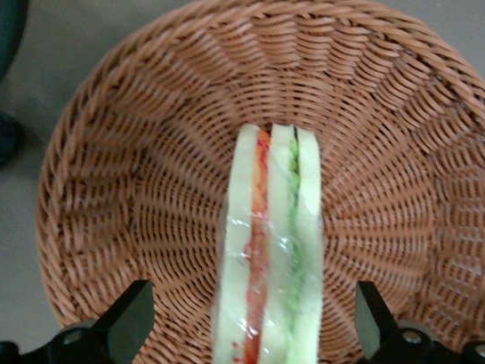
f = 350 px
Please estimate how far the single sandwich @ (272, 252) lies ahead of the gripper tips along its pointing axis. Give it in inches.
0.3 in.
